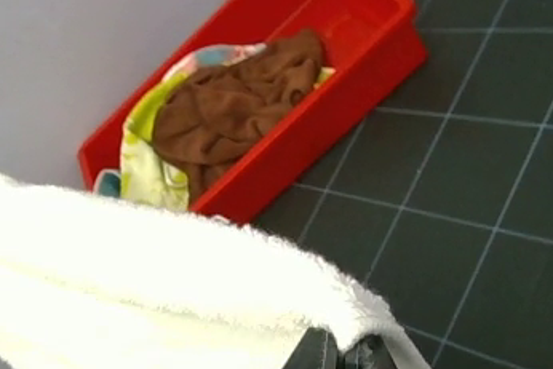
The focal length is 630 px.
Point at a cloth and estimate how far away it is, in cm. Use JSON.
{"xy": [154, 182], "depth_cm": 77.0}
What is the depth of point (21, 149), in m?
0.800
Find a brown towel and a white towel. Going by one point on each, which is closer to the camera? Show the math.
Brown towel: at (221, 111), depth: about 72.4 cm
White towel: at (136, 313), depth: about 20.1 cm
Compare the depths: 20.1 < 72.4
Closer: white towel
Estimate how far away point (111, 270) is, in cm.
19.6
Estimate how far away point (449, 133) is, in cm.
61.9
